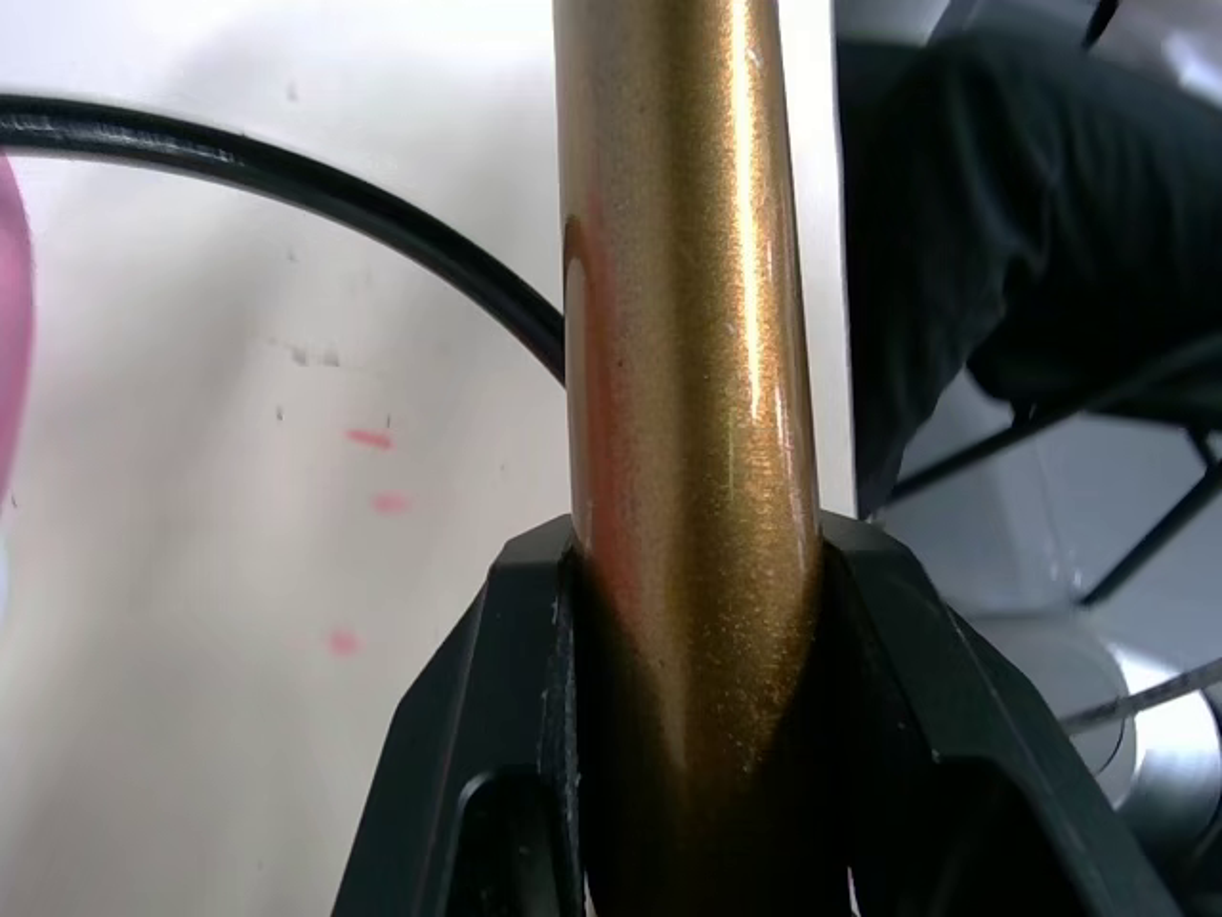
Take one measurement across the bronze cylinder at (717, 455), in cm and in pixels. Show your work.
Physical span ≈ 2.4 cm
Endpoints: (572, 461), (812, 452)
Apparent span = √((812 − 572)² + (461 − 452)²) = 240 px
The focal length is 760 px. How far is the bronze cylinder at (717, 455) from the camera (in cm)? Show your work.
Distance = focal length × physical span ÷ apparent span = 760 × 2.4 ÷ 240 = 7.6 cm
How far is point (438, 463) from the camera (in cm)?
17.9
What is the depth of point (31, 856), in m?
0.120
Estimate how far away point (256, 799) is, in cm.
13.0
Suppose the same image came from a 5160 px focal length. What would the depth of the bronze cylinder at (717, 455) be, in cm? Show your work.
Distance = focal length × physical span ÷ apparent span = 5160 × 2.4 ÷ 240 = 51.6 cm
